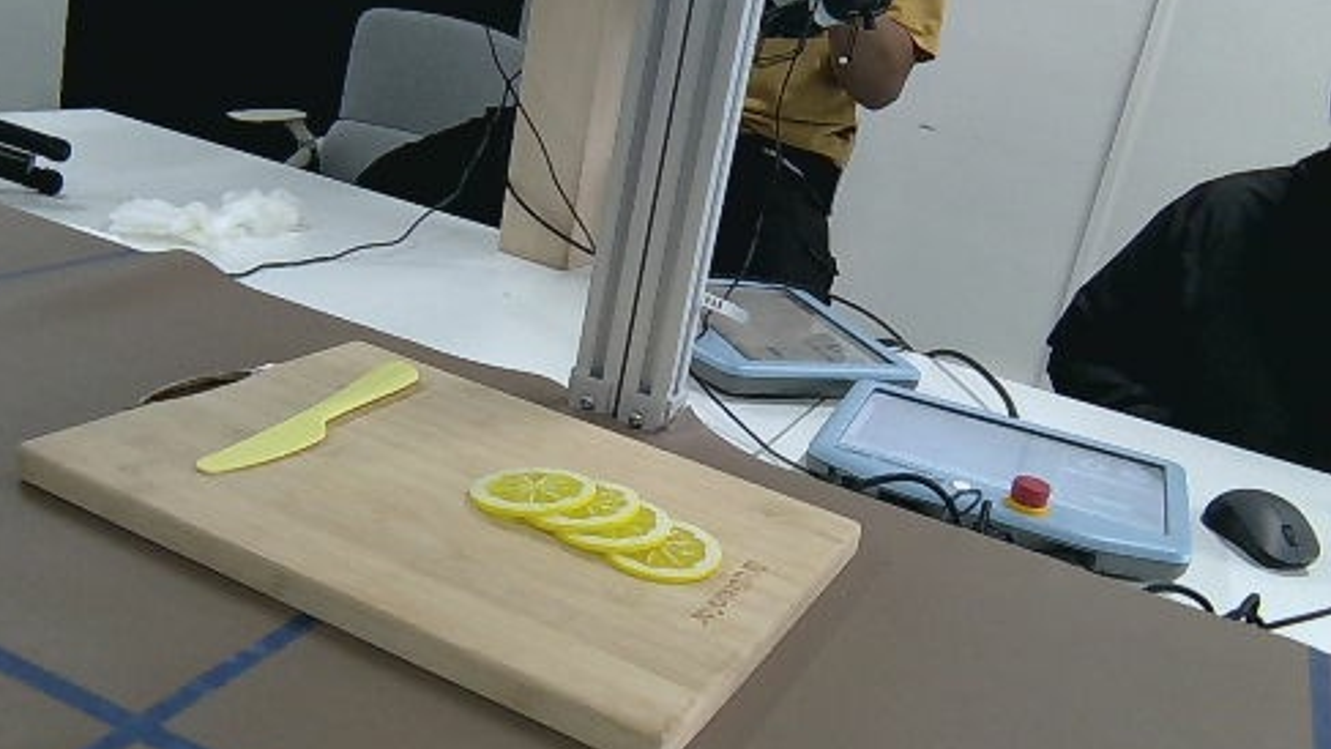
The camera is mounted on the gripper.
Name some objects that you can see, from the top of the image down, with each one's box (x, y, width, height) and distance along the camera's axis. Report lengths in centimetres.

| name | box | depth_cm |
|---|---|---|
| gray office chair | [230, 8, 295, 172] | 262.0 |
| white crumpled tissue | [109, 189, 197, 57] | 138.2 |
| yellow knife | [197, 361, 221, 112] | 62.5 |
| lemon slice | [467, 467, 132, 52] | 59.7 |
| lemon slice | [530, 481, 112, 52] | 59.2 |
| black computer mouse | [1203, 489, 117, 80] | 103.1 |
| lemon slice | [555, 500, 120, 55] | 58.3 |
| lemon slice | [607, 522, 115, 60] | 57.8 |

